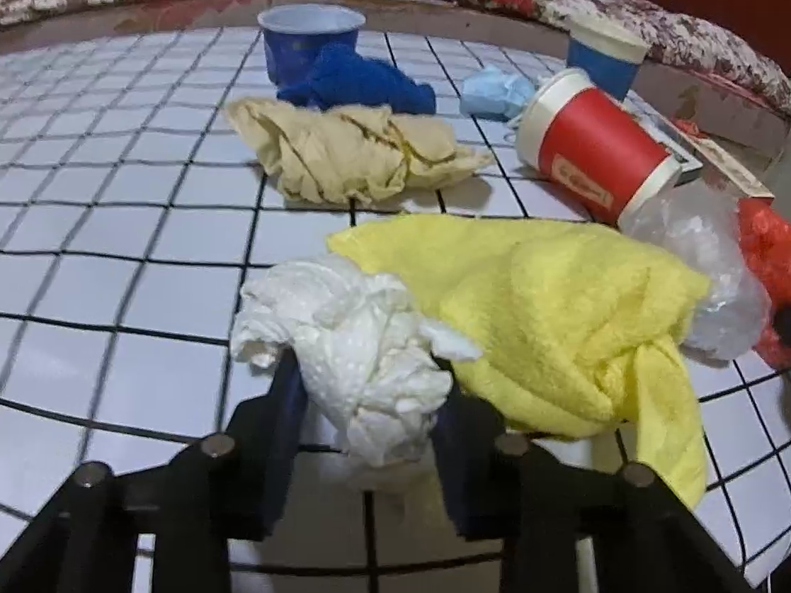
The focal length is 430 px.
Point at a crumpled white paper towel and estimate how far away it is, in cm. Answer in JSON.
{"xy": [369, 356], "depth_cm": 10.4}
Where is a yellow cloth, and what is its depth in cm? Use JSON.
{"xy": [552, 320], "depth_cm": 11.3}
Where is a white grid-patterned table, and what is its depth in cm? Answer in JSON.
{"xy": [21, 228], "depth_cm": 17.3}
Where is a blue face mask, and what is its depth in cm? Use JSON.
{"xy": [496, 93], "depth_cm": 28.2}
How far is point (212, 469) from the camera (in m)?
0.067
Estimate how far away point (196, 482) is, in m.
0.063
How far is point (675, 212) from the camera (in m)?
0.141
